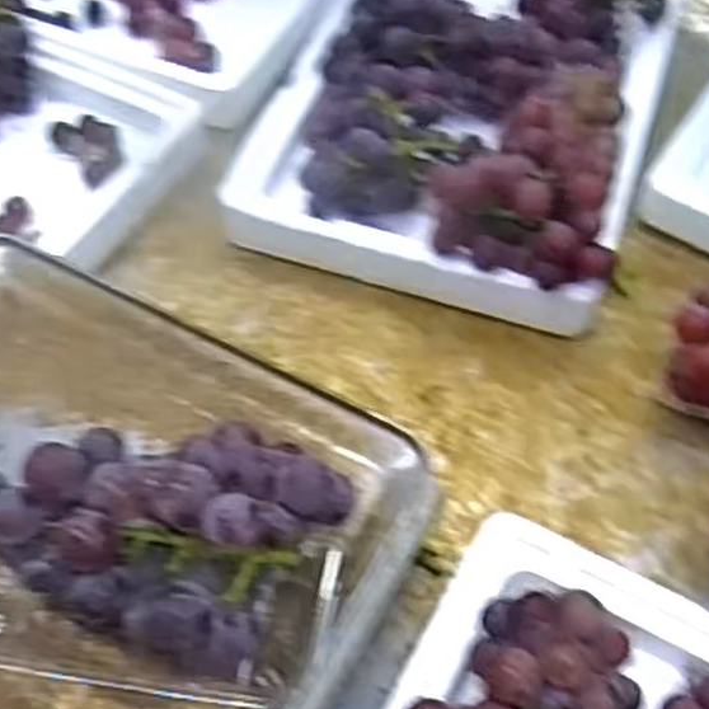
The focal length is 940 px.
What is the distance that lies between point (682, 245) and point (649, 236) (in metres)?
0.028

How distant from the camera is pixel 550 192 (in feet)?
2.138

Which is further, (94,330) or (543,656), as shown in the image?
(94,330)

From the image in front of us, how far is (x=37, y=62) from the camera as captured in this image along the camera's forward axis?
2.742ft

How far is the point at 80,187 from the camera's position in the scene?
30.79 inches

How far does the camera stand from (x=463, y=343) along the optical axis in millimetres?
714

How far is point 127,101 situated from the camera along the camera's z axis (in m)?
0.834

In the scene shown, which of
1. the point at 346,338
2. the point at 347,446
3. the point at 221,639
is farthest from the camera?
the point at 346,338

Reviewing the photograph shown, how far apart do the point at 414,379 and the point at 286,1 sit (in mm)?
472

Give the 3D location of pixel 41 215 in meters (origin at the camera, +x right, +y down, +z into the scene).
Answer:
(-0.251, -0.111, 0.753)

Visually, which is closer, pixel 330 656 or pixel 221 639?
pixel 221 639

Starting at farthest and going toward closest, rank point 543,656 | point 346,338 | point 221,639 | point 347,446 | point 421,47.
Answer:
point 421,47 > point 346,338 > point 347,446 > point 543,656 > point 221,639

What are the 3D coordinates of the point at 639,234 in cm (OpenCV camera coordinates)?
(23.7, -9.9, 79.1)

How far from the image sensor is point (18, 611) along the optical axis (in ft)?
1.517

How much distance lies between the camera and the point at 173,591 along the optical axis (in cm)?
40.7

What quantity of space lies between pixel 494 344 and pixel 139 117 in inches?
14.56

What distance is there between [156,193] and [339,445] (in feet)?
1.172

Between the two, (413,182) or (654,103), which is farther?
(654,103)

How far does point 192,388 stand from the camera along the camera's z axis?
54.5 cm

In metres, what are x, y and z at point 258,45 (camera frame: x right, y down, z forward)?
(-0.090, -0.288, 0.891)

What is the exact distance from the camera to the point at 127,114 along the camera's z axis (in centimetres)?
82.3

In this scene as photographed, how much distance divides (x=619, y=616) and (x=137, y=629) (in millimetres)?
299

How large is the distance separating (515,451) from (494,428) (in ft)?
0.075
